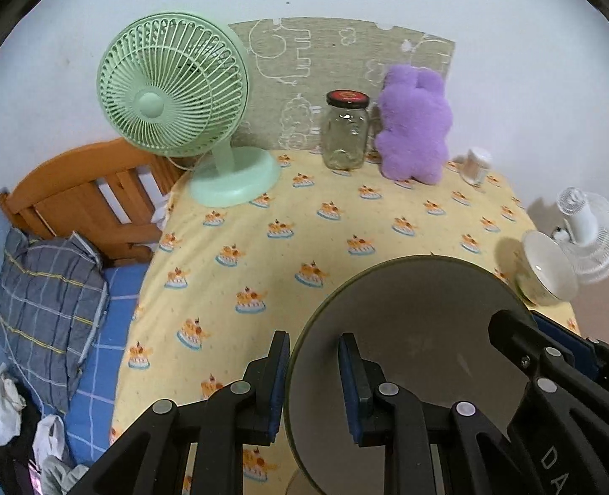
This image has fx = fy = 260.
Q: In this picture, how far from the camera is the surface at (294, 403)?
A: about 89 millimetres
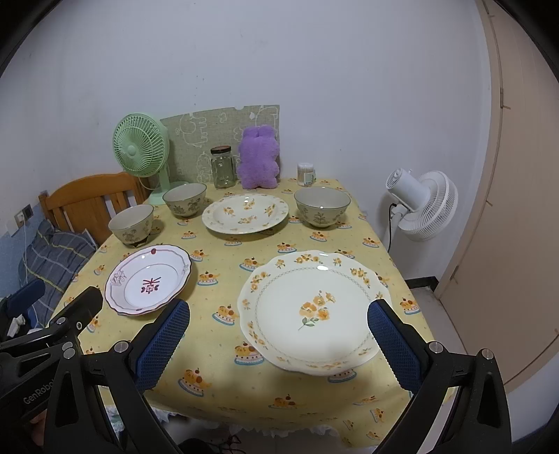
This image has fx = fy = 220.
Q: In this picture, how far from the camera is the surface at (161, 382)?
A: about 200 millimetres
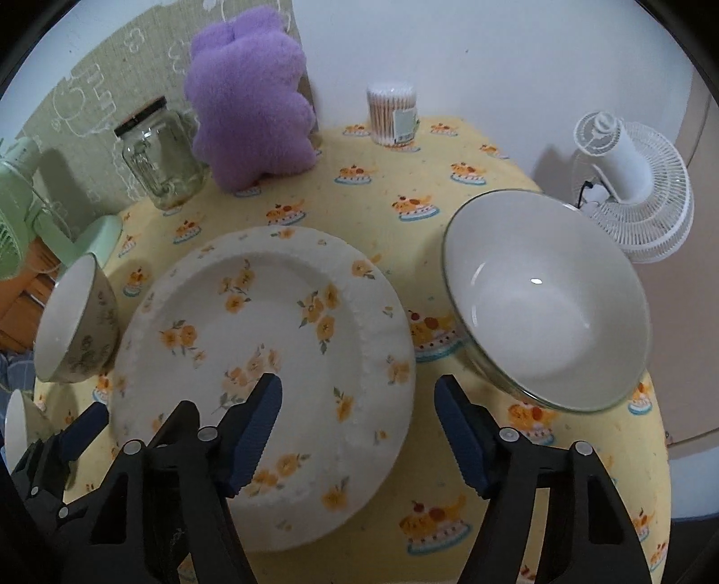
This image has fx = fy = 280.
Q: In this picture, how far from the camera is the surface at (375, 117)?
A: about 264 millimetres
